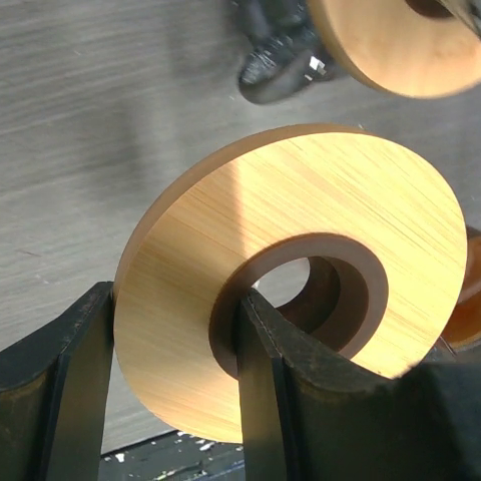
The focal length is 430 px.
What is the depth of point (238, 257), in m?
0.126
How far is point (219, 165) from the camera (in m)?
0.114
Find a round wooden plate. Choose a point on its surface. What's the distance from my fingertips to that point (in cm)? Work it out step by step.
Where the fingertips would meet: at (169, 295), depth ≈ 14.9 cm
Round wooden plate: at (317, 192), depth ≈ 12.1 cm
Ahead = object depth - fingertip depth = 12.1 - 14.9 = -2.8 cm
Right of the fingertips ≈ 4.2 cm
Down from the fingertips ≈ -3.2 cm
Straight-line distance = sqrt(ahead^2 + right^2 + down^2) = sqrt((-2.8)^2 + 4.2^2 + (-3.2)^2) = 6.0 cm
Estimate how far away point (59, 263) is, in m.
0.281
